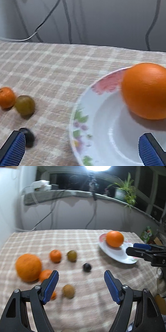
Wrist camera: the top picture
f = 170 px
I'd like the distance from the camera to the point at (x=96, y=137).
Answer:
approximately 0.193 m
I'd like the distance from the camera to the large orange @ (x=151, y=91).
Answer:
approximately 0.175 m
I'd like the distance from the camera to the flowered white plate @ (x=107, y=159).
Answer:
approximately 0.174 m
I'd like the distance from the camera to the point at (x=81, y=144).
Answer:
approximately 0.179 m
I'd like the distance from the camera to the point at (x=137, y=18).
Answer:
approximately 0.436 m
I'd like the distance from the camera to the point at (x=127, y=87).
Answer:
approximately 0.200 m
What is the distance between the camera and the point at (x=48, y=77)?
Answer:
approximately 0.321 m
